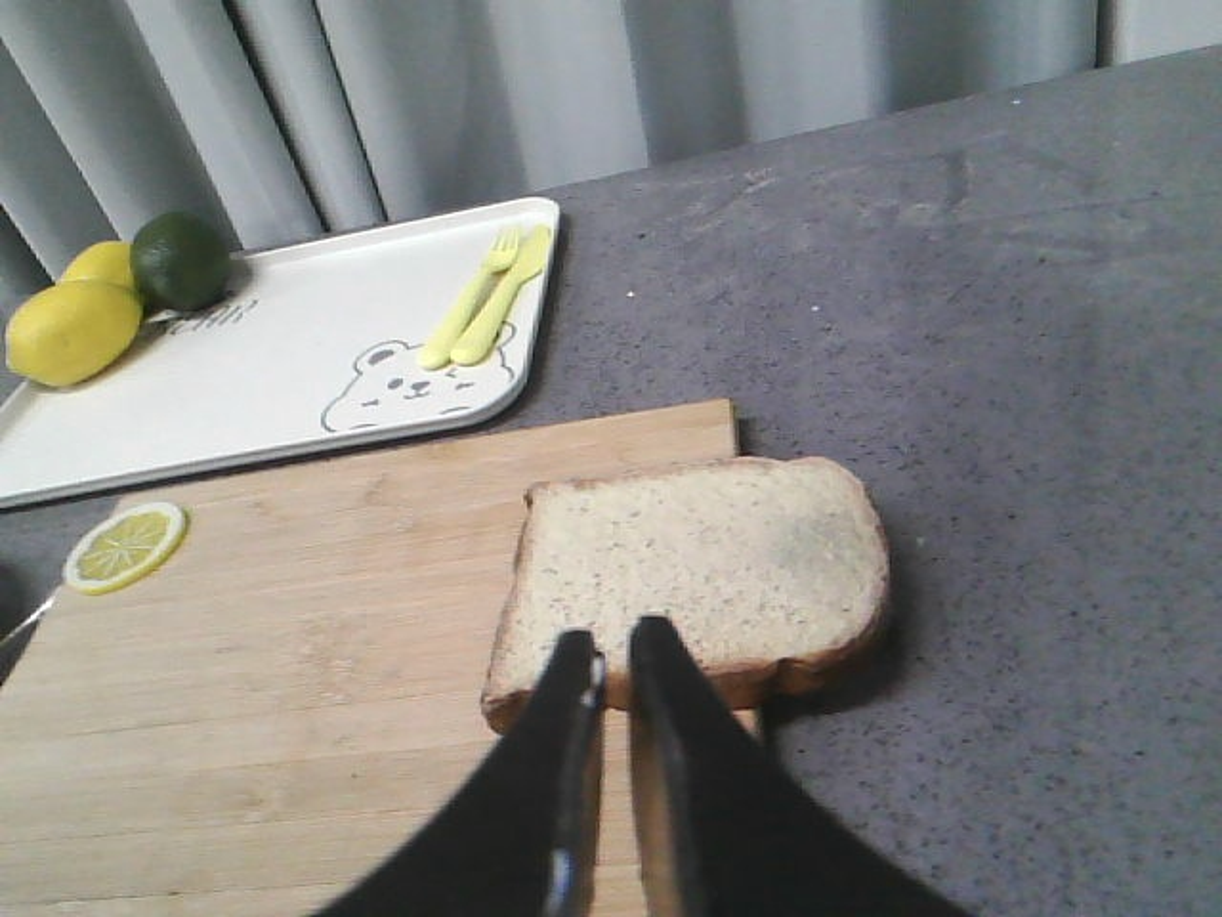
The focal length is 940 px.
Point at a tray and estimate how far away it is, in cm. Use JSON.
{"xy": [294, 367], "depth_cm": 58.9}
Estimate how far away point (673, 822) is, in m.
0.073
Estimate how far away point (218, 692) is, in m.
0.364
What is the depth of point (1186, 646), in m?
0.298
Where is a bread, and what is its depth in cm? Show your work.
Pixel: (757, 553)
Endpoints: (505, 605), (887, 569)
Span in the image = sqrt((887 - 505)**2 + (605 - 569)**2) = 384 px
Actual span ~ 13.3 cm
Distance from the camera = focal length * actual span / span in the image = 940 * 13.3 / 384 = 32.6 cm
